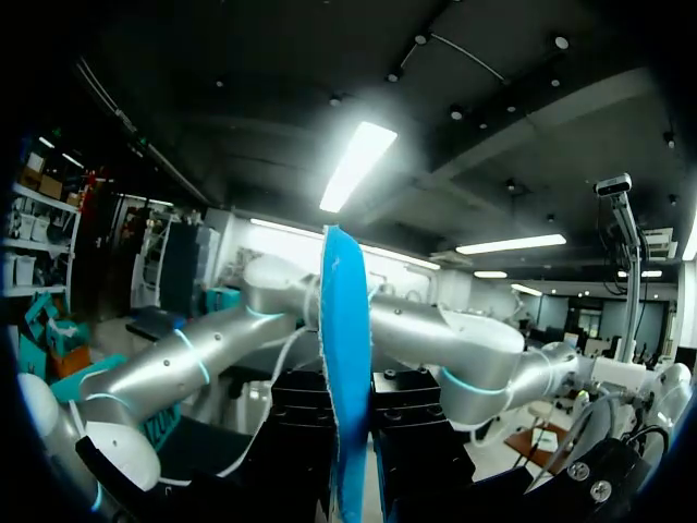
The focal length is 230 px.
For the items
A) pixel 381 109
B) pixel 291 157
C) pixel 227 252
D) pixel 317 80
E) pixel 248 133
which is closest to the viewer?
pixel 317 80

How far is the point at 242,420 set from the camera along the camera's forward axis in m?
1.045

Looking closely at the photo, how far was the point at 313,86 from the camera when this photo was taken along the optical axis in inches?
71.04

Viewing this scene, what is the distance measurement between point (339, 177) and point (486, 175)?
6.508ft

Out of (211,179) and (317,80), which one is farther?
(211,179)

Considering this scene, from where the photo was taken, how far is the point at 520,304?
513.6 centimetres

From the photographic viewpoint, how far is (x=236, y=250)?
484.9 centimetres

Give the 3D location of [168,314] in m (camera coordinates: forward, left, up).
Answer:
(1.221, 1.335, -0.334)

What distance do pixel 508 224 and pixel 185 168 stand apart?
601.8cm

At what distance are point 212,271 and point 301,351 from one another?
3.777 m

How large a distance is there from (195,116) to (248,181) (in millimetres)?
2301

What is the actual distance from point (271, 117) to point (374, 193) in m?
2.237

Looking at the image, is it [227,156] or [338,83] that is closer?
[338,83]

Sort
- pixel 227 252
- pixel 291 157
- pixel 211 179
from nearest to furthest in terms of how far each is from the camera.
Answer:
pixel 291 157
pixel 211 179
pixel 227 252

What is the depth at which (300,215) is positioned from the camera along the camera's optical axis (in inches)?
192.96

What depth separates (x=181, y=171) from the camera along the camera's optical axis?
318.6 cm

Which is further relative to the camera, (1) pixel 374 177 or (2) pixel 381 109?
(1) pixel 374 177

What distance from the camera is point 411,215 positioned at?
4249 millimetres

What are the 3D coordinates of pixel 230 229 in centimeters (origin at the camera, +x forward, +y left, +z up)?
(481.9, 293.7, 90.3)

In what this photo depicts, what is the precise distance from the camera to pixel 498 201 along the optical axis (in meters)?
2.824

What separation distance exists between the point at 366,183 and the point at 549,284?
5.973 m

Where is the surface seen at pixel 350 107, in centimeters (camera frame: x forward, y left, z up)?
(204.4, 5.2, 172.3)

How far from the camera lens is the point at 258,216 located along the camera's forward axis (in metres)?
4.801
